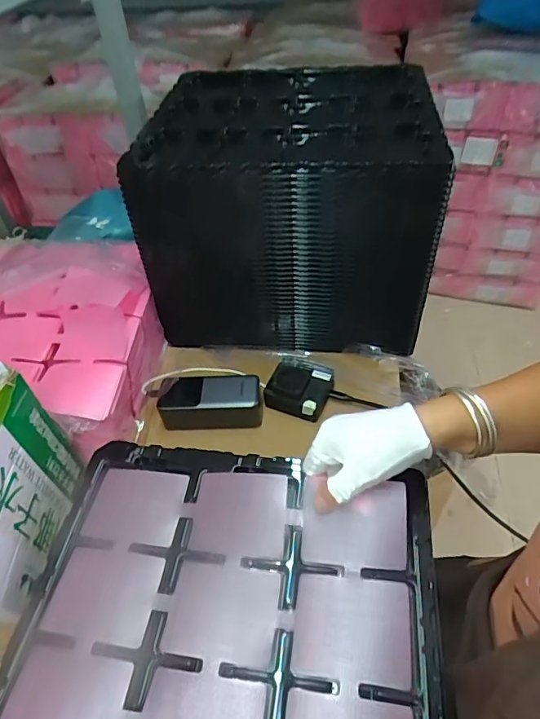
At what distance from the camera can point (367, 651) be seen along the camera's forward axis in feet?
1.17

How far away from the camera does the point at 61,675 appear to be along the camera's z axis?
1.197 feet

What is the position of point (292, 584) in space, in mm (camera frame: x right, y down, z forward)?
(19, 191, 399)

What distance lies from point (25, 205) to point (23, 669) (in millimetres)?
1688

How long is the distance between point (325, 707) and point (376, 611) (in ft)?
0.25

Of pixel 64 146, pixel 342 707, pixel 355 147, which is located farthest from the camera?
pixel 64 146

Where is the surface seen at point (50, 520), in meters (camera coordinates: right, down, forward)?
(-0.235, 0.172, 0.505)

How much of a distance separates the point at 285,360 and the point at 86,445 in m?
0.28

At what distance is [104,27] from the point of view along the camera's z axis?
0.64 meters

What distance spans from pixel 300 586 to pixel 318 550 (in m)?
0.03

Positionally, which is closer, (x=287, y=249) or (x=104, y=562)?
(x=104, y=562)

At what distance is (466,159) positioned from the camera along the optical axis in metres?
1.75

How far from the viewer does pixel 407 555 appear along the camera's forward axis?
15.74 inches

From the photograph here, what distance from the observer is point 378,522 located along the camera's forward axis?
41.0 cm

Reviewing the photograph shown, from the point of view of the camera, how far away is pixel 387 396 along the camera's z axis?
2.101ft

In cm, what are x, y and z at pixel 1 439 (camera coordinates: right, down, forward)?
(-24.5, 7.3, 42.9)

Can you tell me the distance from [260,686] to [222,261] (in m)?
0.46

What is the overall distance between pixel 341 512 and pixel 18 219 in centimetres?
176.0

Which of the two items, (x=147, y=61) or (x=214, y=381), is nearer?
(x=214, y=381)

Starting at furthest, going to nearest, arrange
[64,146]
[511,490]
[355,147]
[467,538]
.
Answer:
[64,146] → [467,538] → [511,490] → [355,147]

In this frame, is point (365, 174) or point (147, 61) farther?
point (147, 61)

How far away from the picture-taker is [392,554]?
40.0 cm

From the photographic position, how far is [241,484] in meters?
0.45
